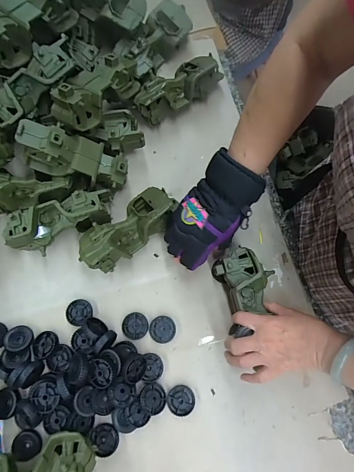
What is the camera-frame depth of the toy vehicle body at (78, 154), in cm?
50.1
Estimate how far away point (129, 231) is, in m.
0.480
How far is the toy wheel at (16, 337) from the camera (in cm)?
49.2
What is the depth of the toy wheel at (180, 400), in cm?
47.9
